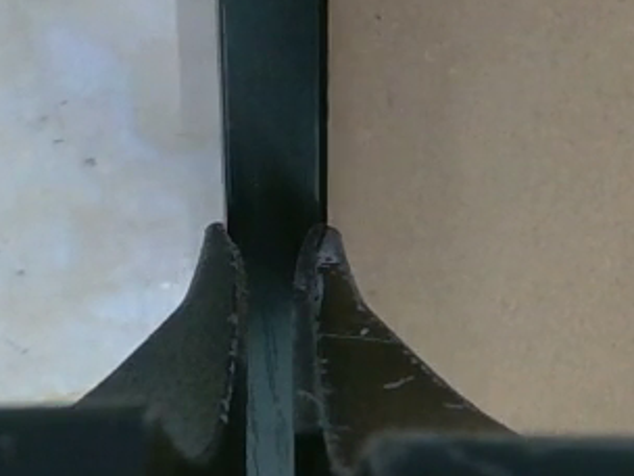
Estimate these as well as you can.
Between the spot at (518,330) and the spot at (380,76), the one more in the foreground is the spot at (380,76).
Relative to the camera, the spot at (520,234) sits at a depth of 16.9 centimeters.
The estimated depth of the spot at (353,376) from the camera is 8.8 centimeters.
